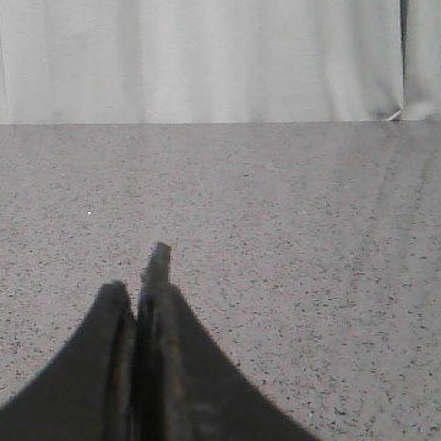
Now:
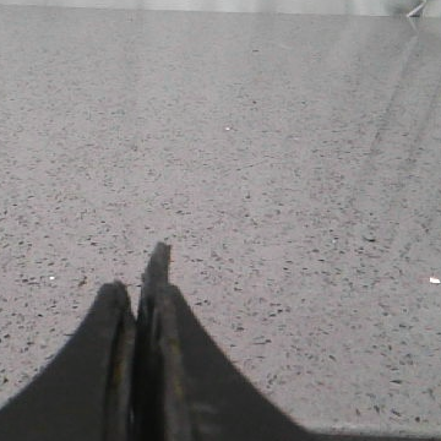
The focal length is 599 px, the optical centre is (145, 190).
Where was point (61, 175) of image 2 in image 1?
hidden
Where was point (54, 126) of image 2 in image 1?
[70, 282]
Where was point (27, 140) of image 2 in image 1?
[48, 300]
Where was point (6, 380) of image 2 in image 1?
out of view
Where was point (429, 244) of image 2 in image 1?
[394, 414]
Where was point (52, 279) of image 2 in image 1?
out of view
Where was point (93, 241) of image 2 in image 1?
hidden
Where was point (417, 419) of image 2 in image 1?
out of view
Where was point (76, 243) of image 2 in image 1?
hidden
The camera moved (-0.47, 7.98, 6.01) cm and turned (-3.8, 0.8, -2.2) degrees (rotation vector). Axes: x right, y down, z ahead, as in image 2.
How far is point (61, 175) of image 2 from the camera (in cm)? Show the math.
Match in image 1: hidden, so can't triangulate
Depth by eye: about 33.5 cm
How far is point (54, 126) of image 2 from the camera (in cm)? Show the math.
Match in image 1: (70, 282)
Lens distortion: small
Corrected for the turn = (70, 282) rotated by (3.8, -0.8, 2.2) degrees = (59, 239)
Parallax in y = 239 - 126 = 113 px
Pixels from centre = 239 - 190 = 49 px
Depth = (focal length * move down - pixels from centre * move ahead) / parallax = (599 * 7.98 - 49 * 6.01) / 113 = (4780.02 - 294.49) / 113 = 4485.53 / 113 = 39.7 cm
